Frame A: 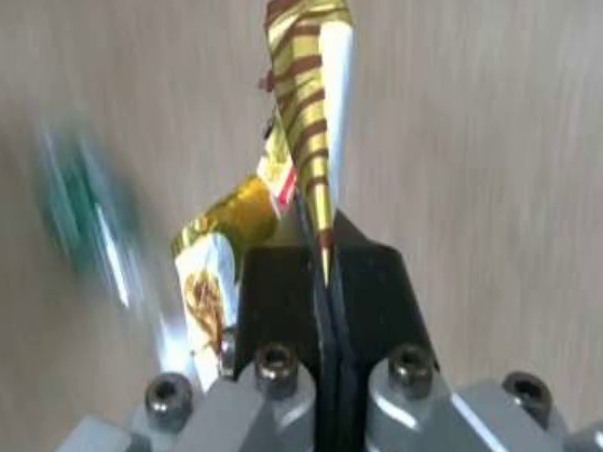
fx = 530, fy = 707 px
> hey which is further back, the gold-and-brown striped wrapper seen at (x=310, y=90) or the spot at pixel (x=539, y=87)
The spot at pixel (x=539, y=87) is further away.
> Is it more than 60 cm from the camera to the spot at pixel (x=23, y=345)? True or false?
false
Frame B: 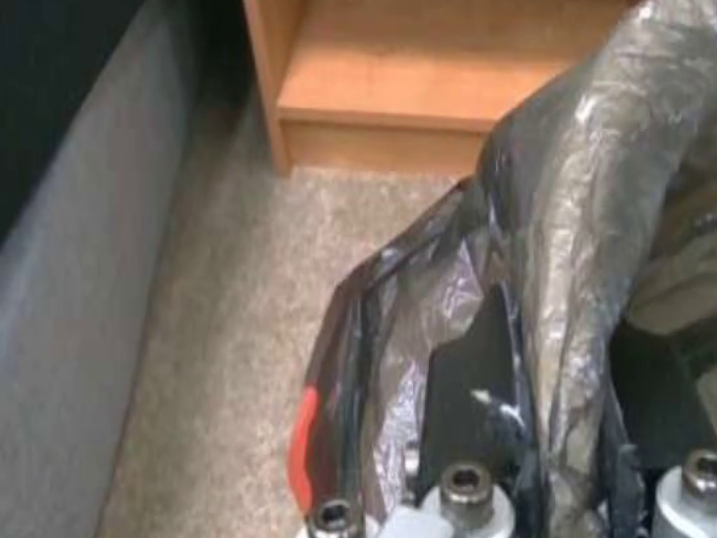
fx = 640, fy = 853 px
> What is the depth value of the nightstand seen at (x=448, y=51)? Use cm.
The nightstand seen at (x=448, y=51) sits about 68.9 cm away.
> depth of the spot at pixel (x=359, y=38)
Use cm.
It's 70.9 cm away.
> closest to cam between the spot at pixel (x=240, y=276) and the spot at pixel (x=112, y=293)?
The spot at pixel (x=112, y=293).
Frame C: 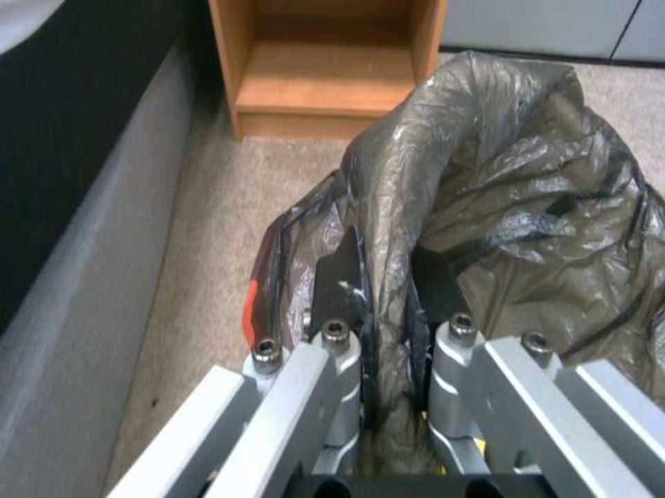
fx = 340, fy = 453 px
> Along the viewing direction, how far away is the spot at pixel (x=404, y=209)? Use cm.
Depth: 11.9 cm.
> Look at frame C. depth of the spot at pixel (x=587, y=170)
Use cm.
Looks like 20.1 cm.
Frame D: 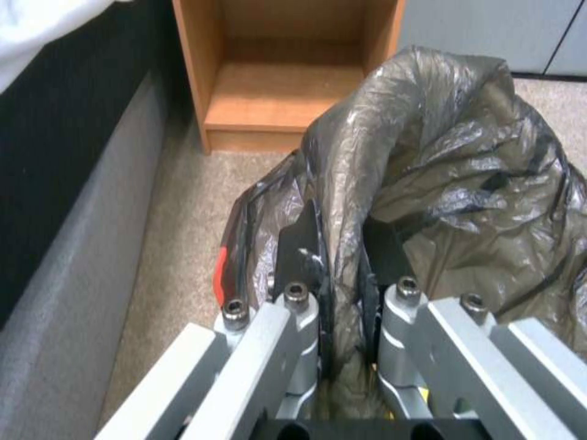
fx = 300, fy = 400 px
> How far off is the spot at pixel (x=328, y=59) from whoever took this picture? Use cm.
It's 77.5 cm away.
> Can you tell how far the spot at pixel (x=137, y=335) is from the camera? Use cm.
Around 48.1 cm.
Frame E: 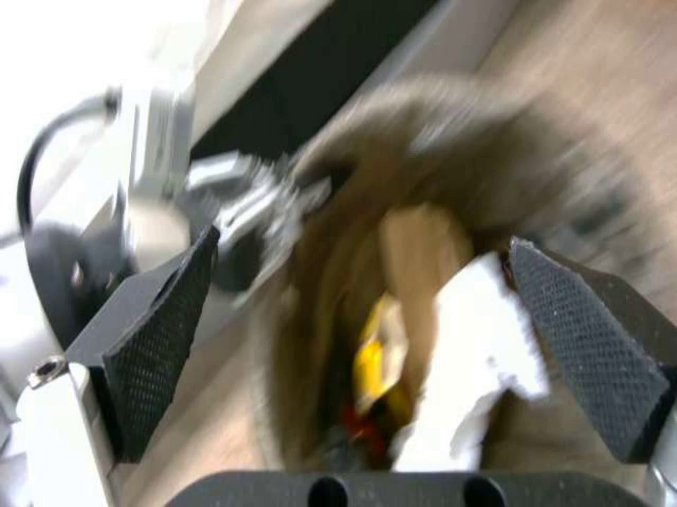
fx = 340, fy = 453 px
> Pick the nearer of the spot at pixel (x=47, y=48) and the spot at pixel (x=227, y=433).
The spot at pixel (x=47, y=48) is nearer.
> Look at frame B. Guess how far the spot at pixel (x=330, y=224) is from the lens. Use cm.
Maybe 66.2 cm.
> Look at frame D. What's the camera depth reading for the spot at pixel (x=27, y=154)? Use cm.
Somewhere near 29.1 cm.
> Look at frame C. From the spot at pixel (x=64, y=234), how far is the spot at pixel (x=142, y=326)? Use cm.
My estimate is 16.6 cm.
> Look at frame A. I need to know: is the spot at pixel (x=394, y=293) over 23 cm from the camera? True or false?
false
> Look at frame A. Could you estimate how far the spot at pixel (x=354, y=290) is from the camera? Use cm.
I'd say 11.2 cm.
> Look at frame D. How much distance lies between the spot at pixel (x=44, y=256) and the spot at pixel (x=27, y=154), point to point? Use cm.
Estimated: 8.9 cm.
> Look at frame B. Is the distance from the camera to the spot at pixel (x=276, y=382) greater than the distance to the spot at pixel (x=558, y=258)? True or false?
true
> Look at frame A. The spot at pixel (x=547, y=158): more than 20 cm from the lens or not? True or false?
true
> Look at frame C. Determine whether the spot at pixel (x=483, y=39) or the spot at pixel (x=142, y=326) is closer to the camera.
Going with the spot at pixel (x=142, y=326).
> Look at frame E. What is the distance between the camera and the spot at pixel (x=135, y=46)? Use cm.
Looks like 36.1 cm.
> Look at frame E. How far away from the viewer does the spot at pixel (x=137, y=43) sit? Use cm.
About 36.1 cm.
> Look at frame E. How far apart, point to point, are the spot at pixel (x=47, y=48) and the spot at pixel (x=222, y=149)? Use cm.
About 22.0 cm apart.
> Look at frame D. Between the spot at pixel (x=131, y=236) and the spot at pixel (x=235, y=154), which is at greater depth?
That would be the spot at pixel (x=235, y=154).
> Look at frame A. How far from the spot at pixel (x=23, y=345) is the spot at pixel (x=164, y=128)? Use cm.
approx 15.8 cm
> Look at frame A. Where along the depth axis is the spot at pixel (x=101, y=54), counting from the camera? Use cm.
Its depth is about 42.5 cm.
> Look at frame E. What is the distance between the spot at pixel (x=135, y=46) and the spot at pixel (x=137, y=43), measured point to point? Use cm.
I'd say 0.4 cm.
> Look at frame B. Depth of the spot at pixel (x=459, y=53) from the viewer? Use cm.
About 68.5 cm from the camera.
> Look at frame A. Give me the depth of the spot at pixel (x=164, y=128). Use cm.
The spot at pixel (x=164, y=128) sits about 40.9 cm away.
